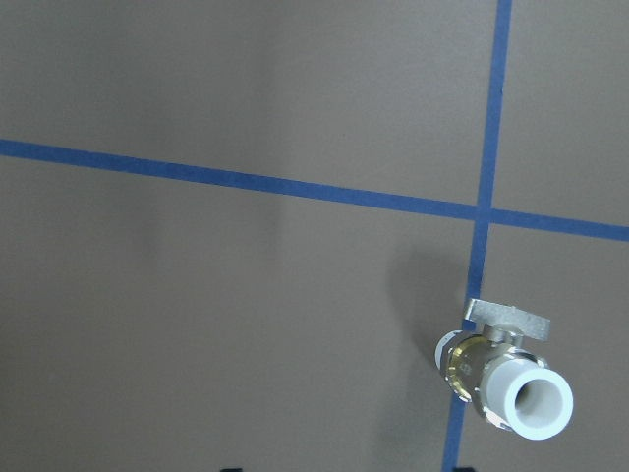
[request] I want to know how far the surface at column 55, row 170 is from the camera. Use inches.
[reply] Looks like 11.2 inches.
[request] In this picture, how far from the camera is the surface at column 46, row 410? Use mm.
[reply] 283 millimeters, roughly.
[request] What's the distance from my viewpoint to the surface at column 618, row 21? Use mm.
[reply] Estimated at 309 millimeters.
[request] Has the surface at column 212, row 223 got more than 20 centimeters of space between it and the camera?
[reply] Yes.
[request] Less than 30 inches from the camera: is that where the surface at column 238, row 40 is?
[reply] Yes.
